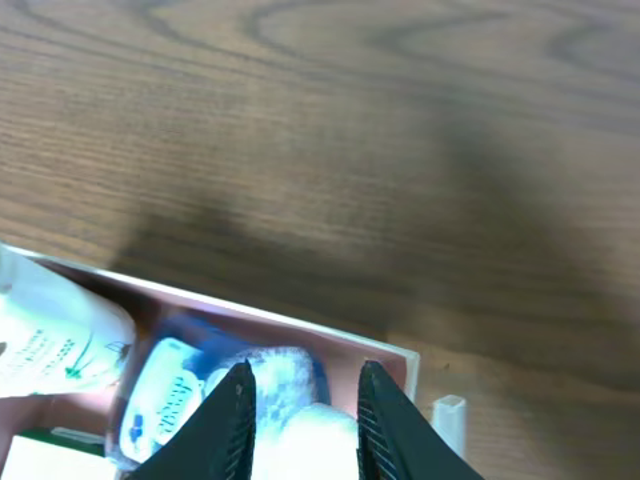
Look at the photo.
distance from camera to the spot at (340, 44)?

Approximately 0.335 m.

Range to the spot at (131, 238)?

Roughly 0.285 m.

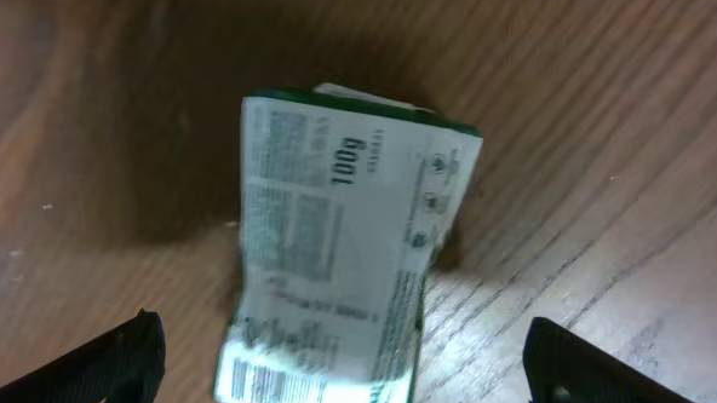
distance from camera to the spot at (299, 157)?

Approximately 0.087 m.

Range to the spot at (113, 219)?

Roughly 0.129 m.

